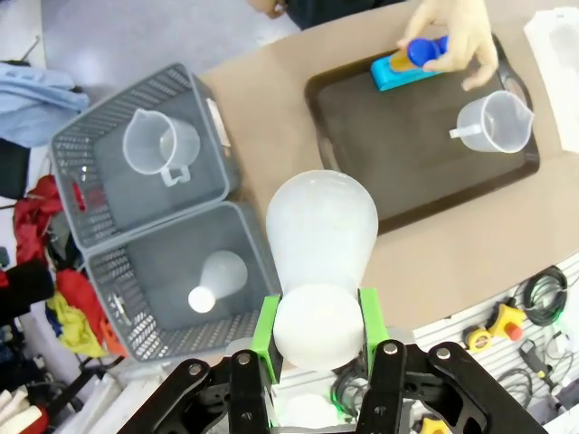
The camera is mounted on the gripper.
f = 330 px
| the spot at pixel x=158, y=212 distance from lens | 58.8 cm |
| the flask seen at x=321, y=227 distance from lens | 17.7 cm |
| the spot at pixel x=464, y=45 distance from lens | 33.0 cm |
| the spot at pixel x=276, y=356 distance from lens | 11.9 cm |
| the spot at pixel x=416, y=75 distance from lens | 48.2 cm |
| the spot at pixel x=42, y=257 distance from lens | 135.7 cm |
